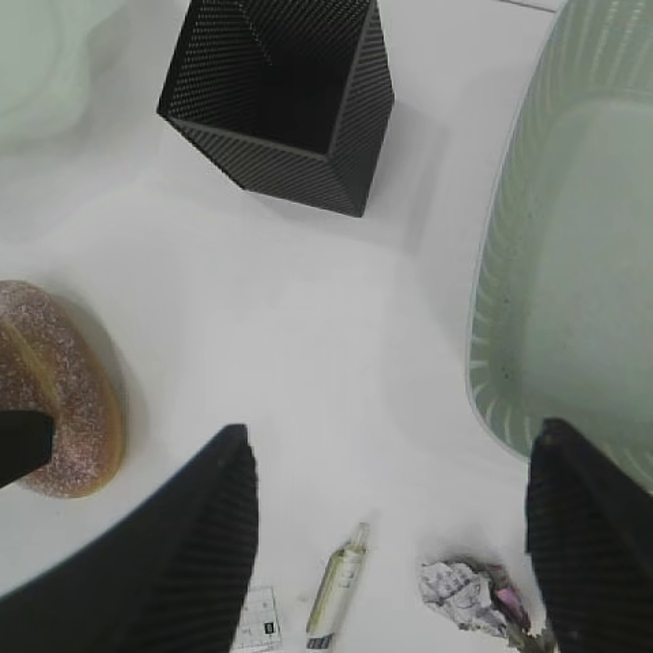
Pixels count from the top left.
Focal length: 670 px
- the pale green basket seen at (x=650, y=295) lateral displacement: Right 139 mm
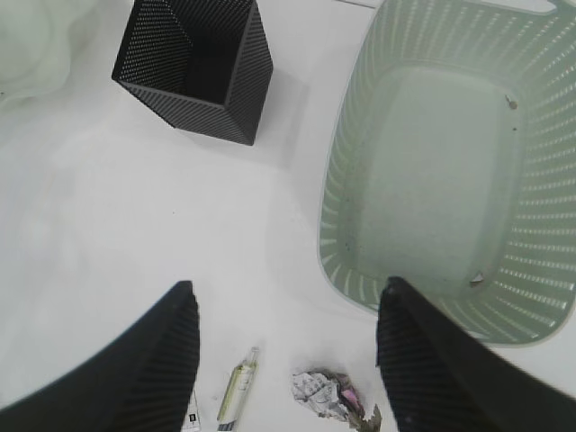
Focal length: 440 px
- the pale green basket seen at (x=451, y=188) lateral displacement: Right 133 mm
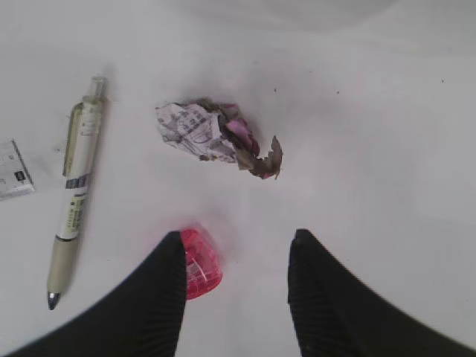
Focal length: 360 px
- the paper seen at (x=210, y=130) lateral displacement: Left 12 mm
